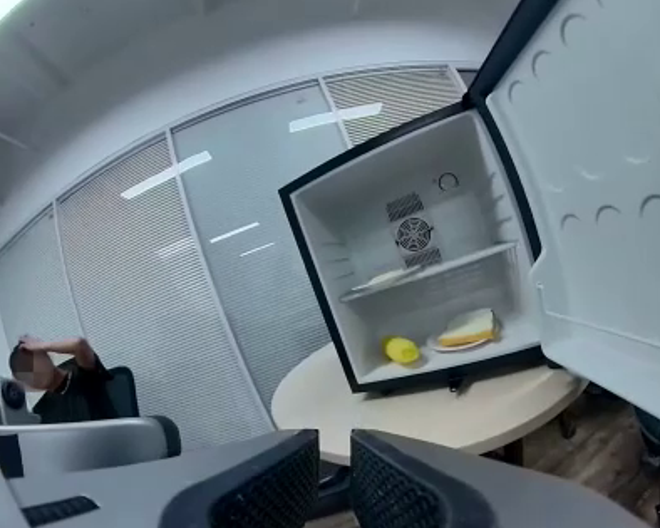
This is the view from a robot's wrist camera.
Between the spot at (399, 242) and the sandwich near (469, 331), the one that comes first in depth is the sandwich near (469, 331).
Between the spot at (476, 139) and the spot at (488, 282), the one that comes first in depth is the spot at (476, 139).
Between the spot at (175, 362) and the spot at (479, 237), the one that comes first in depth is the spot at (479, 237).
